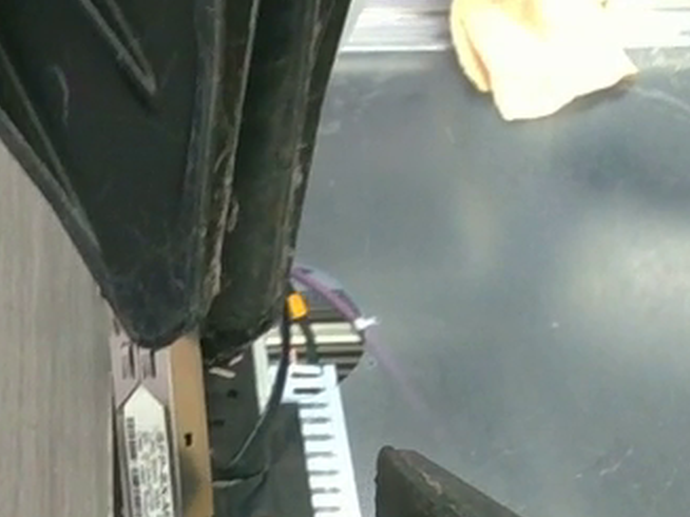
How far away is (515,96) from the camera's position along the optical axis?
0.718 metres

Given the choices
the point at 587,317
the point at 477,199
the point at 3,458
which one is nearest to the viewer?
the point at 3,458

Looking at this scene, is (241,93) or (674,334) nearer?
(241,93)

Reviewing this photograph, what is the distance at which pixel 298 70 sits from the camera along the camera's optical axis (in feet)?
0.475

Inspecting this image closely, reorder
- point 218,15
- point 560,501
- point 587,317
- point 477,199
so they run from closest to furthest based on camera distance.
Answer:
point 218,15, point 560,501, point 587,317, point 477,199

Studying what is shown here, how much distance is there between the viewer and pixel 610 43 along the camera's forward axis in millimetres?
766

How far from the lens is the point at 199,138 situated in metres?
0.128

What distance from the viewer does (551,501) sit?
515 millimetres

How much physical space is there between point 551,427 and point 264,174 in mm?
436

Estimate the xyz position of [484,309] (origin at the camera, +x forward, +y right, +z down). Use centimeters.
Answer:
(59.4, 8.4, 3.3)

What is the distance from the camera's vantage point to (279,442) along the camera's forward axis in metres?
0.508

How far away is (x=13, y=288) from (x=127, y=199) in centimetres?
44.7

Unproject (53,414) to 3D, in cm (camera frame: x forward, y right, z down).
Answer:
(49.6, -16.5, 8.8)

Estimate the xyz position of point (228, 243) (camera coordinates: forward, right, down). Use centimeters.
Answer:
(14.4, -1.9, -0.2)

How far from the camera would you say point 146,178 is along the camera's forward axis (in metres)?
0.132

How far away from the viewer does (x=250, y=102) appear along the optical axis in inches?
5.69

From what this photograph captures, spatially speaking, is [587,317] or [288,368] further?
[587,317]

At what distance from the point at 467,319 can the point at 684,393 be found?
132 mm

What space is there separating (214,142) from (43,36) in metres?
0.034

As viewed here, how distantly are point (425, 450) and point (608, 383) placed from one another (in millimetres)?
126

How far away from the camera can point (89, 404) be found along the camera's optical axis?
504 mm

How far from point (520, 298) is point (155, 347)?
1.603ft

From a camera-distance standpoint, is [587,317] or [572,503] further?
[587,317]
